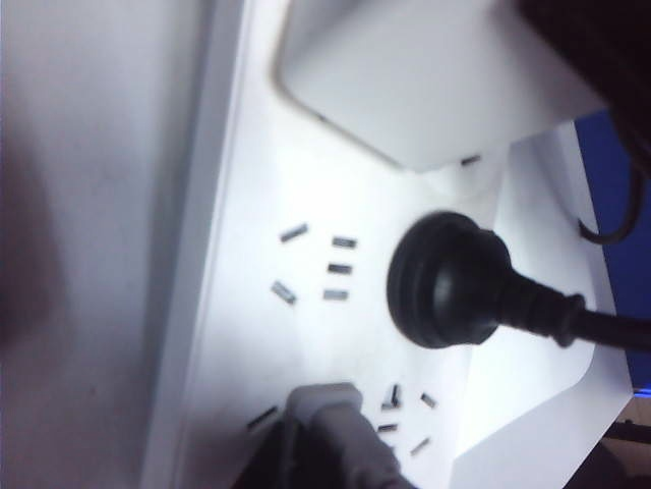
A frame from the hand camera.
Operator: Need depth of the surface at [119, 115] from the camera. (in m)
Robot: 0.116
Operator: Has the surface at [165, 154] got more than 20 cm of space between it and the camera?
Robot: No
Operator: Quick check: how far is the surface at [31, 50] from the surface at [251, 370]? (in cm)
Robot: 8.7
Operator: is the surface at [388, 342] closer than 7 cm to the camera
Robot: No
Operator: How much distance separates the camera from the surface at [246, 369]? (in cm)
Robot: 9.1
